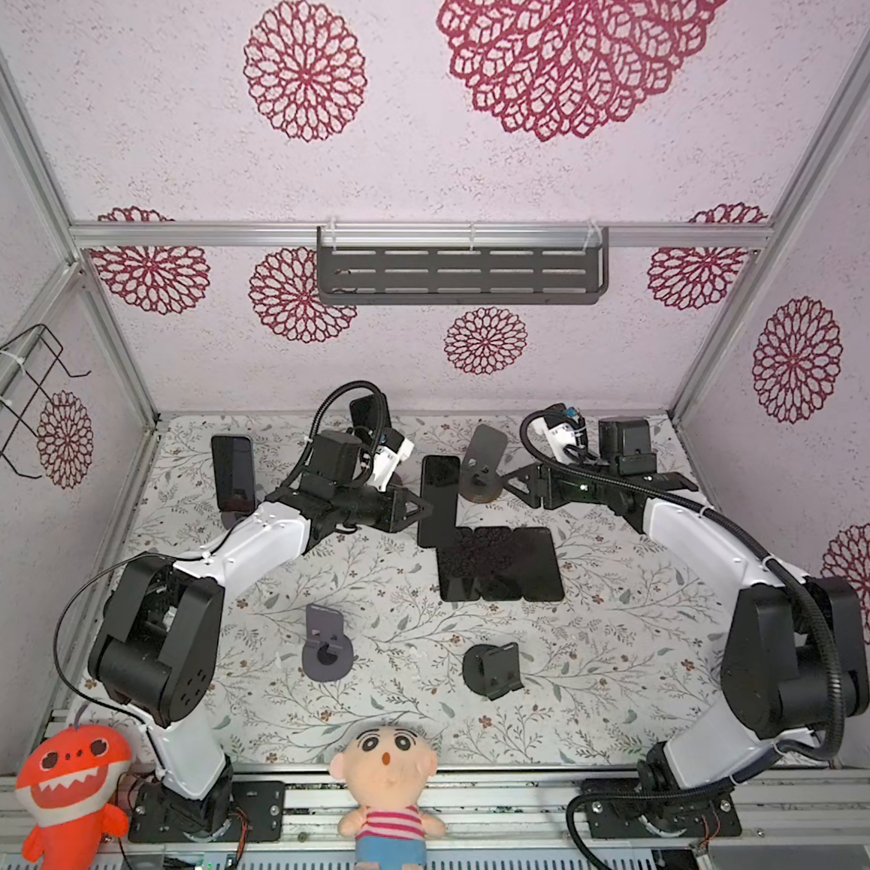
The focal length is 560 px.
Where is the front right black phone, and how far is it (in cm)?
(539, 576), 98.1 cm
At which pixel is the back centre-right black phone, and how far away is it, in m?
(540, 575), 0.982 m
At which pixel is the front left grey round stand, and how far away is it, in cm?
(328, 652), 84.7 cm
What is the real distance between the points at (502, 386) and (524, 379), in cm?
4.9
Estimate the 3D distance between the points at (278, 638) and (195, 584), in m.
0.464
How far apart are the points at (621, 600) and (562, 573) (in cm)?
10.6
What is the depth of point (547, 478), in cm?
78.5
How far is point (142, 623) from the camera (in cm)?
51.2
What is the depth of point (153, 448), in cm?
121.1
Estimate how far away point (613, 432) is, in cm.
73.0
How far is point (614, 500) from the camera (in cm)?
69.4
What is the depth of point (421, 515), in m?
0.858
